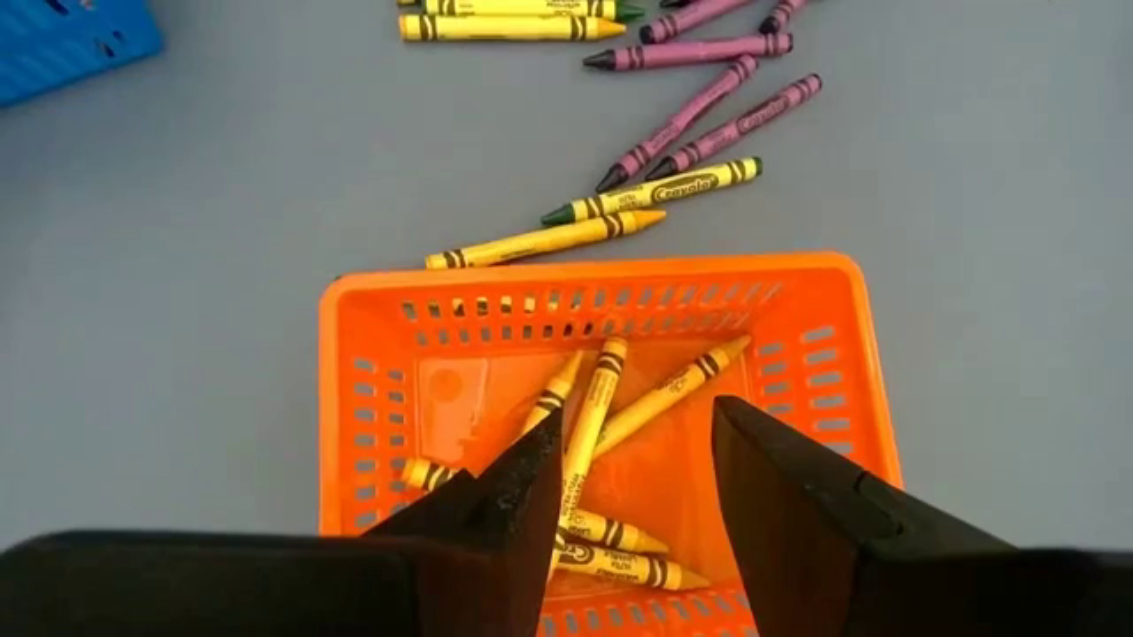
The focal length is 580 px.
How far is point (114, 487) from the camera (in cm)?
18.4
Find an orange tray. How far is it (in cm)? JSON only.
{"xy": [447, 344], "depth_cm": 19.5}
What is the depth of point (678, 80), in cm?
24.1
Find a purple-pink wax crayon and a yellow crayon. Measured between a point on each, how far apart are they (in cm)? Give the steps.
Purple-pink wax crayon: pixel (804, 89), depth ≈ 24.0 cm
Yellow crayon: pixel (553, 239), depth ≈ 21.1 cm
Gap across the image ≈ 12.5 cm
Depth gap = 24.0 - 21.1 = 2.9 cm
Total distance = √(gap across the image² + depth gap²) = √(12.5² + 2.9²) = 12.8 cm
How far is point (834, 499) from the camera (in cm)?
6.6
